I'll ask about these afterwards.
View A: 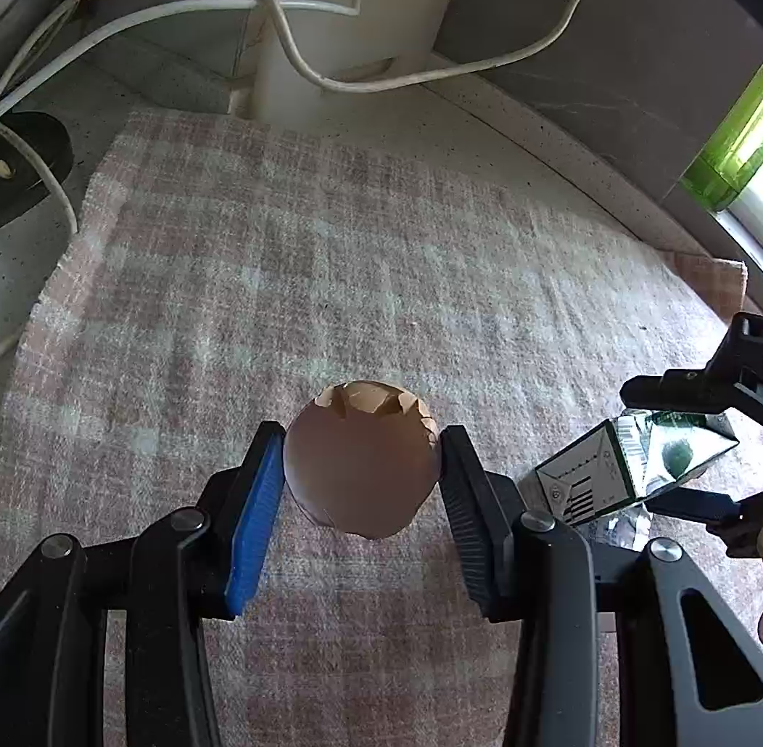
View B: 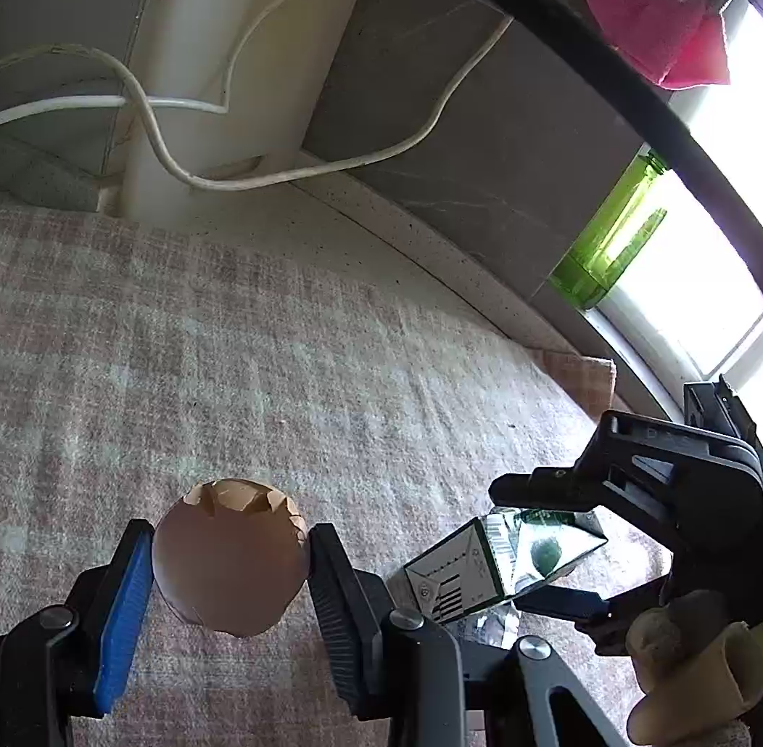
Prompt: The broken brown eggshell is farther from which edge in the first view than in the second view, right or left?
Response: Left

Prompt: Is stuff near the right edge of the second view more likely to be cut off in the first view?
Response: Yes

